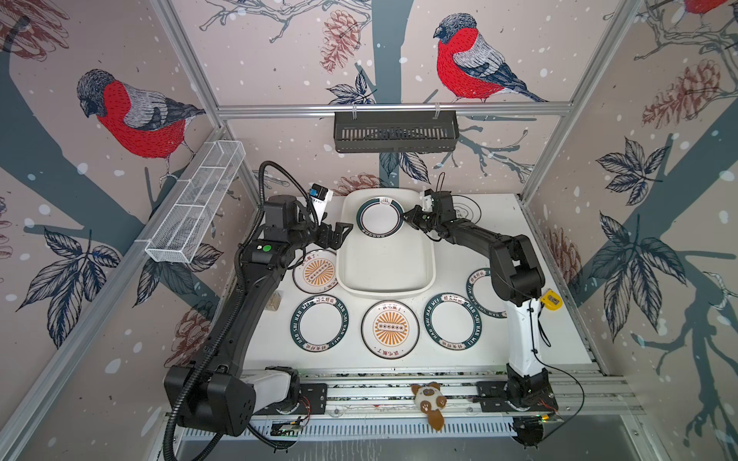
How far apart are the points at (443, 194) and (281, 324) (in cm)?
64.7
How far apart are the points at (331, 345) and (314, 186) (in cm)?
48.2
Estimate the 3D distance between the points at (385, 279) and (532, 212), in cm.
75.4
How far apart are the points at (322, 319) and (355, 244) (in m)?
0.298
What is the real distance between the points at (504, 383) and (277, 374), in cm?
59.5
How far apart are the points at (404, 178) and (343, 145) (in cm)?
36.5
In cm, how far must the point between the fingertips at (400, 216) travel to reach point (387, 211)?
6.1
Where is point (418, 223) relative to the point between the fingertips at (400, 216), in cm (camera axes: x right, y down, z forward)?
5.1, 2.4, -8.5
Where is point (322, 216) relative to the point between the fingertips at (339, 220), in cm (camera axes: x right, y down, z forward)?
-2.7, -0.8, -10.2
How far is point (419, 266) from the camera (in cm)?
100.8
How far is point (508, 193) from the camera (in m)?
1.246
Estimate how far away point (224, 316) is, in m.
0.442
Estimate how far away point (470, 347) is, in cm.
82.1
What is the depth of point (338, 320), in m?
0.886
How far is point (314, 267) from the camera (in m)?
1.013
